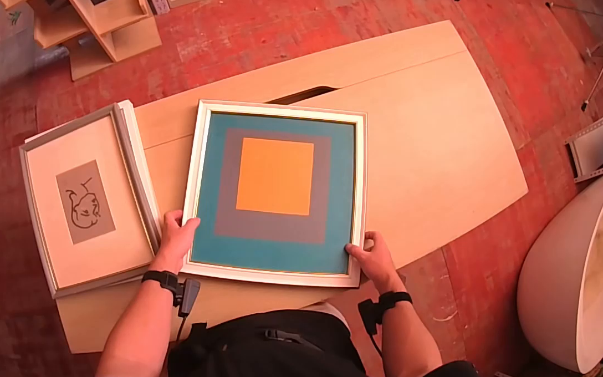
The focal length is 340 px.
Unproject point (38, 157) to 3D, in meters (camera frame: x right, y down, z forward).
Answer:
(-0.636, -0.056, 0.657)

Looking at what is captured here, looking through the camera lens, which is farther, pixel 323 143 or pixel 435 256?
pixel 435 256

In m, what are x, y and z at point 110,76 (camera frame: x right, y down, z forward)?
(-1.007, -0.587, 1.542)

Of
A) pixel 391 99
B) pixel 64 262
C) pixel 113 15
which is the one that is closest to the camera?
pixel 64 262

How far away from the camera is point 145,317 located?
1.441 ft

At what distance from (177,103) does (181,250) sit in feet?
1.213

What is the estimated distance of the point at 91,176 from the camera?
2.220 ft

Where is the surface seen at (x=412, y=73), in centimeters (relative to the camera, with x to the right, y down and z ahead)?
(31.3, -29.4, 86.1)

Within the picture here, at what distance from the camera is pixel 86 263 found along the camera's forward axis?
644mm

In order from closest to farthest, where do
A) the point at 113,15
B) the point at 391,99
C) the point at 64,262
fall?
the point at 64,262 → the point at 391,99 → the point at 113,15

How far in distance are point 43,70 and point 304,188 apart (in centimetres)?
178.7

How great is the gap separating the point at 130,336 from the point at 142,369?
61 mm

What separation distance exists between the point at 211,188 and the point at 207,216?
0.062 meters

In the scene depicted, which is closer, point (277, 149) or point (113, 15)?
point (277, 149)

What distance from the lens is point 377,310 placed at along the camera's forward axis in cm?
63.0

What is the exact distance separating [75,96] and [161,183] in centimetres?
128.1

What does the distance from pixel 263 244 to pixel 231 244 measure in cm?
7.0

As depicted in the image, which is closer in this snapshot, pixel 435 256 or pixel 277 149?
pixel 277 149

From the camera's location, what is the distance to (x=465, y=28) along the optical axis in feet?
5.960

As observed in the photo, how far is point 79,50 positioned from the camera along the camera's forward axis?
1509 millimetres

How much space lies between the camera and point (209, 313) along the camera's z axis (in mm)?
676

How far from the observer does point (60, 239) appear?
0.645 metres

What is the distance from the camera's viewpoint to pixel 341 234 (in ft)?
2.467
